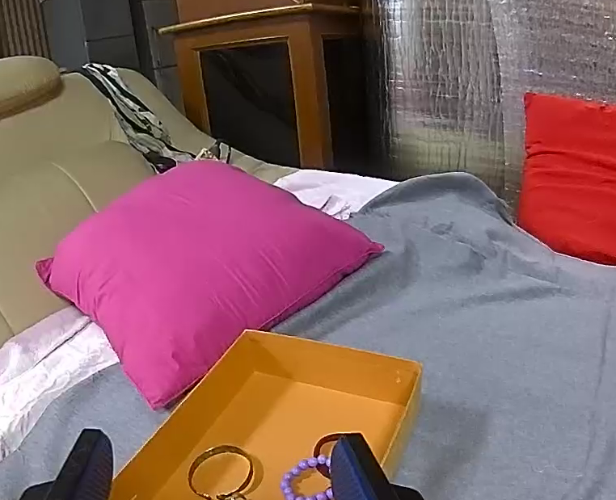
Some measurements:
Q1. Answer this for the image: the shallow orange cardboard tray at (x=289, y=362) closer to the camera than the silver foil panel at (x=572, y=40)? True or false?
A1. True.

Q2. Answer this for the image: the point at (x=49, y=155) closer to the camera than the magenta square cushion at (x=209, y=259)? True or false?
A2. False.

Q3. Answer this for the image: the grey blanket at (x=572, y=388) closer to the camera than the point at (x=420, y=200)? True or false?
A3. True.

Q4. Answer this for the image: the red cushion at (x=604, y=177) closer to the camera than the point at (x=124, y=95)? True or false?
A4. True.

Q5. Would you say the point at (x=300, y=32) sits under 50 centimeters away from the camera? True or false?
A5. False.

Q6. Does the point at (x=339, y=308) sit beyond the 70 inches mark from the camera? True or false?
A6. False.

